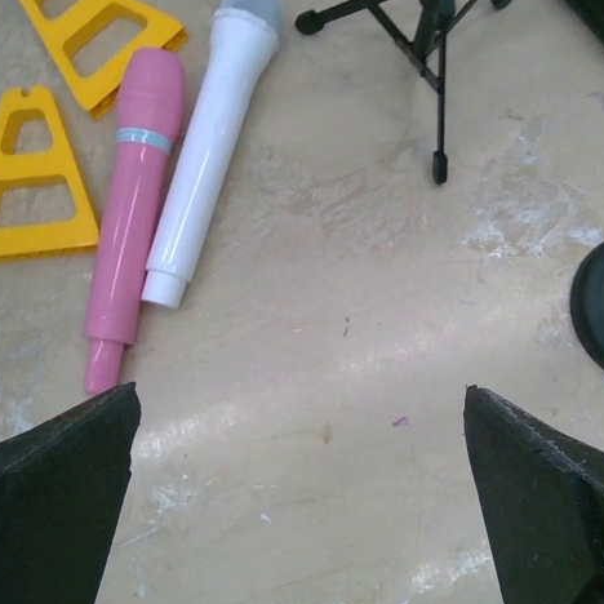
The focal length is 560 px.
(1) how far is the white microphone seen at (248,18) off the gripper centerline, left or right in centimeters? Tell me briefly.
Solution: 4.7 cm left or so.
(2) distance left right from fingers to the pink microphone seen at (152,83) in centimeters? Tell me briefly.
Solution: Around 11.0 cm left.
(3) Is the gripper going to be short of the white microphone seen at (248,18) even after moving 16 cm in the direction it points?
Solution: Yes
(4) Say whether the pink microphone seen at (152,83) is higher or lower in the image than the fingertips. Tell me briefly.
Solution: The pink microphone seen at (152,83) is higher in the image.
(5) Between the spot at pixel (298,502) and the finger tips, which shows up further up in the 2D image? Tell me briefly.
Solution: In the 2D image, the finger tips appear further up.
